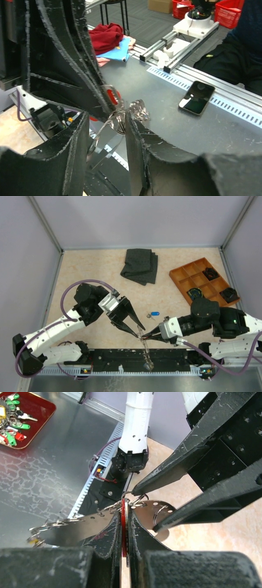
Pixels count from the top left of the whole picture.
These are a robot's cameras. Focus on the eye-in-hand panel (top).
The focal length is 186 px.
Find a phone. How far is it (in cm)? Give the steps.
Pixel: (197, 97)
Endpoints: (187, 92), (206, 103)
Size in pixels = √((206 - 187)² + (103 - 92)²) = 22 px
Real size ≈ 7.0 cm
Depth = focal length × real size / size in pixels = 186 × 7.0 / 22 = 59.2 cm
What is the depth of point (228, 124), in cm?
55.0
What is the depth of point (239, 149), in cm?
49.6
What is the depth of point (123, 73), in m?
0.764
